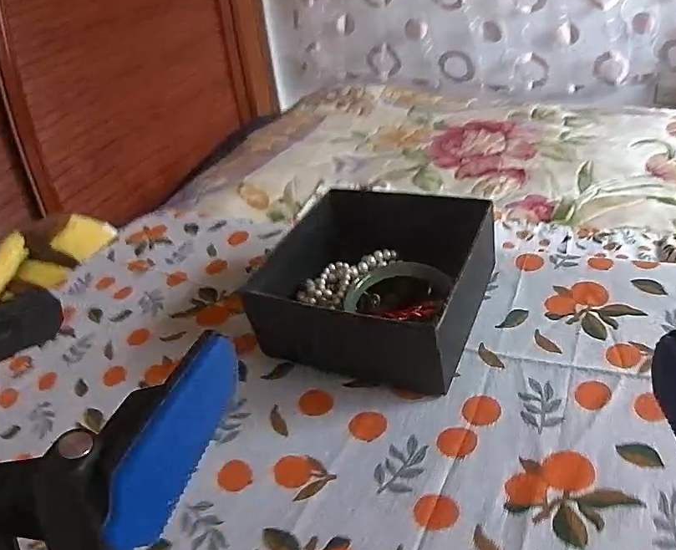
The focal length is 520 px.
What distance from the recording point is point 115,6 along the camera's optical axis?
94.8cm

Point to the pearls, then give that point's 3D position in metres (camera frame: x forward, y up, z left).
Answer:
(347, 273), at (0.349, 0.001, -0.006)

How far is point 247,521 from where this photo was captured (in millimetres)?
244

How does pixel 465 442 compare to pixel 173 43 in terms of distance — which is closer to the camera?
pixel 465 442

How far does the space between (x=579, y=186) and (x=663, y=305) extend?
0.717 meters

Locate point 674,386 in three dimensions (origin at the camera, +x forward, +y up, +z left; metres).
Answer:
(0.089, -0.026, -0.068)

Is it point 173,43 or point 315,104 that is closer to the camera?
point 173,43

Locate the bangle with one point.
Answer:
(401, 277)

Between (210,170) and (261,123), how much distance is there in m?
0.334

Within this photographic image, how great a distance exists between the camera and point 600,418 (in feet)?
0.797

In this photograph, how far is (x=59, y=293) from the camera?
451mm

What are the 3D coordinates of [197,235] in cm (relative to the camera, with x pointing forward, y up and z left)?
(49.0, 3.5, 13.8)

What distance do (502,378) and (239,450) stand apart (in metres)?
0.157

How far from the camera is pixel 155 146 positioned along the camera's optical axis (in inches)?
45.63

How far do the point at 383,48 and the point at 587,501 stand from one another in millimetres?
2184

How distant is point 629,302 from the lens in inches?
11.86

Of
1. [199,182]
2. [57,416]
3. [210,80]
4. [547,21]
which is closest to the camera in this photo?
[57,416]

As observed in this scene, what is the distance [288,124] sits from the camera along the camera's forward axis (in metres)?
1.336

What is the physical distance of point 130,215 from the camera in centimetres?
112.2
